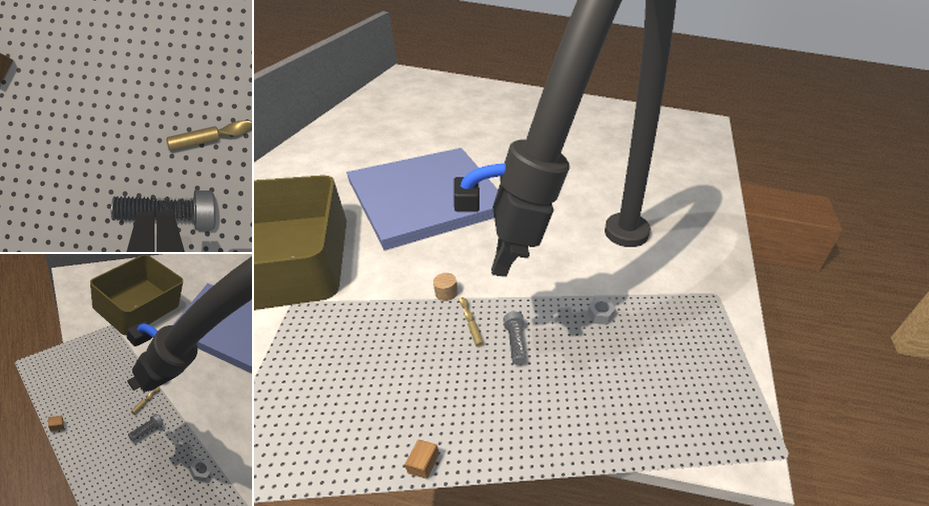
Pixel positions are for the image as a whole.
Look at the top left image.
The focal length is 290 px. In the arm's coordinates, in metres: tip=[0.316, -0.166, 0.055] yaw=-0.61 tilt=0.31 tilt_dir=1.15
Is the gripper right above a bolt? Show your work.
Bolt: pixel (184, 208)
Going straight down, the gripper lands at: (165, 181)
Error right in the image ≈ 0.015 m
Error up in the image ≈ -0.019 m
Image right, in the arm's axes = (cos(yaw), sin(yaw)) = (cos(-0.61), sin(-0.61)) = (0.820, -0.573)
Image up, in the arm's axes = (-sin(yaw), cos(yaw)) = (0.573, 0.820)
Move = error right × image right + error up × image up = 0.015 × (0.820, -0.573) + (-0.019) × (0.573, 0.820) = (0.001, -0.024) m
Goal = tip + move = (0.316, -0.166) + (0.001, -0.024) = (0.317, -0.190) m
Distance to move = √(0.001² + (-0.024)²) = 0.024 m
Lined up (within 0.02 m)? 0.024 ≥ 0.02, so no
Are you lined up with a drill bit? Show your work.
Drill bit: pixel (216, 133)
Going straight down, the gripper lands at: (165, 181)
Error right in the image ≈ 0.042 m
Error up in the image ≈ 0.041 m
Image right, in the arm's axes = (cos(yaw), sin(yaw)) = (cos(-0.61), sin(-0.61)) = (0.820, -0.573)
Image up, in the arm's axes = (-sin(yaw), cos(yaw)) = (0.573, 0.820)
Move = error right × image right + error up × image up = 0.042 × (0.820, -0.573) + 0.041 × (0.573, 0.820) = (0.058, 0.010) m
Goal = tip + move = (0.316, -0.166) + (0.058, 0.010) = (0.374, -0.156) m
Distance to move = √(0.058² + 0.010²) = 0.059 m
Lined up (within 0.02 m)? 0.059 ≥ 0.02, so no
